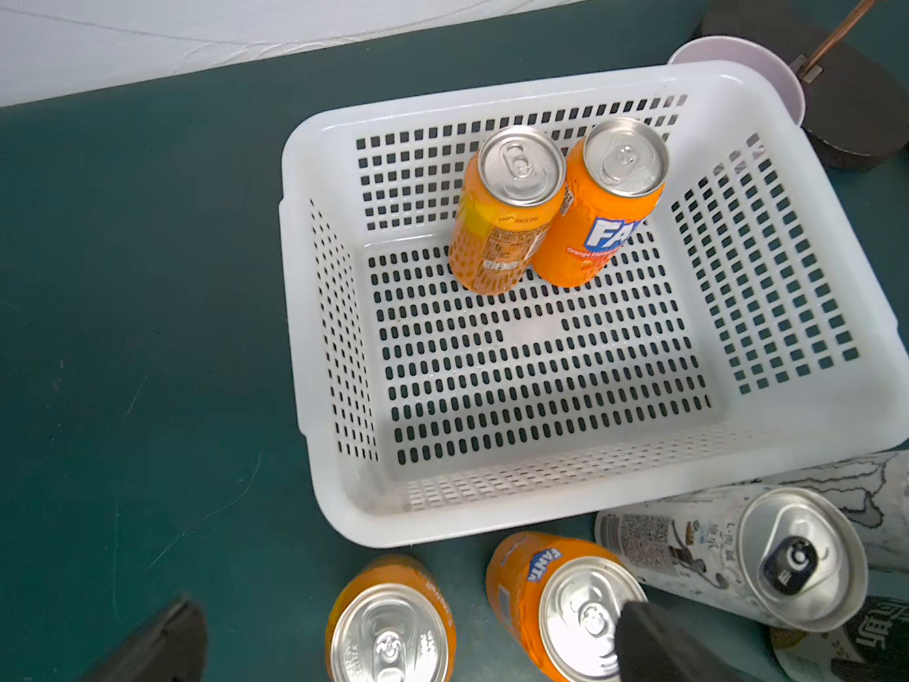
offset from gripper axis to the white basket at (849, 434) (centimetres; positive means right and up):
(23.9, -4.5)
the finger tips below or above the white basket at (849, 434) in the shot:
below
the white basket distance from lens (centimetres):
23.8
